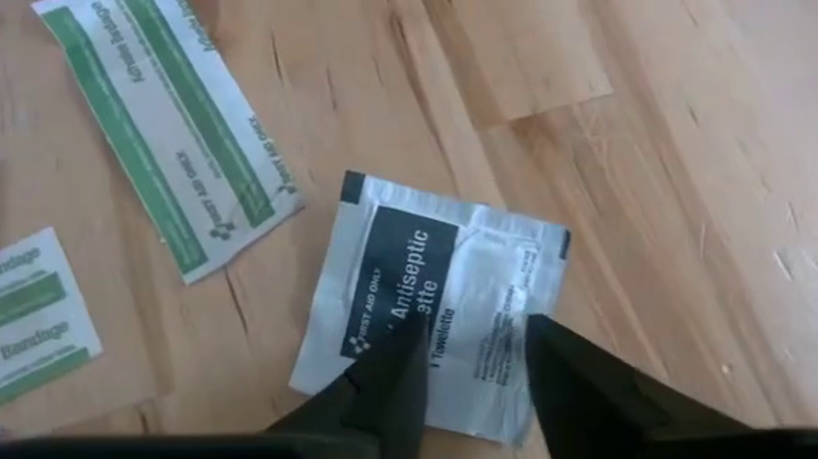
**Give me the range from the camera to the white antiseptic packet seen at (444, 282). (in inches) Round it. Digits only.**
3

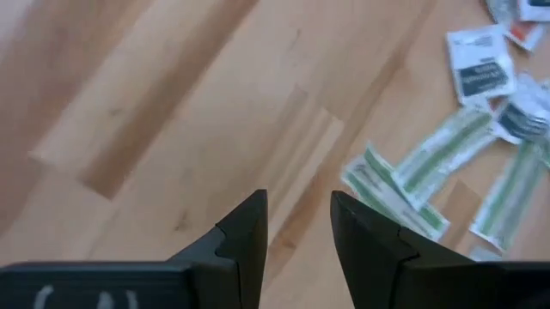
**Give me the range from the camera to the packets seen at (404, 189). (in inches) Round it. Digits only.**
7

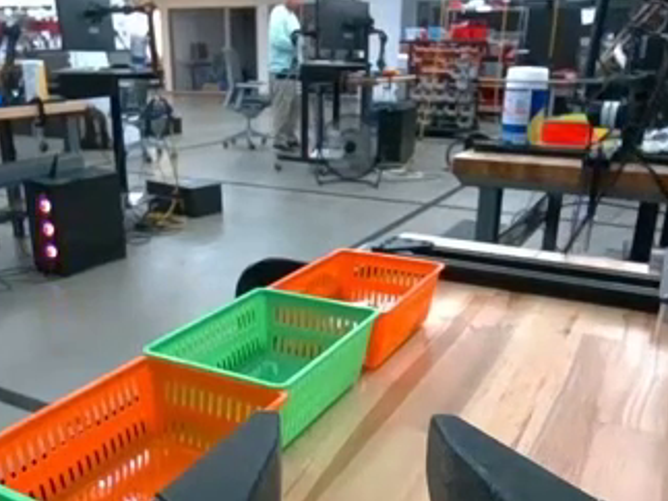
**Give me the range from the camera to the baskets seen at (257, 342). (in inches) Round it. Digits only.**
22

